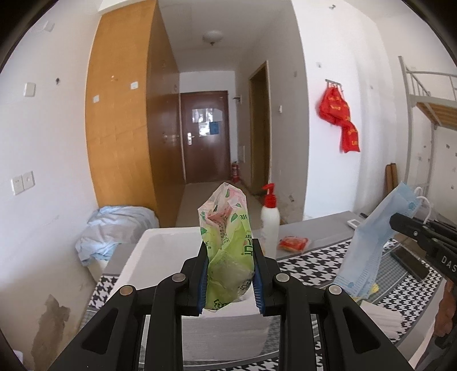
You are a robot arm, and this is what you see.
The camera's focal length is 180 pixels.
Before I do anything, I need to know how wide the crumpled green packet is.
0.03m
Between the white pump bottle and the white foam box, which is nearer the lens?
The white foam box
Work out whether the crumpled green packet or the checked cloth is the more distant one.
The checked cloth
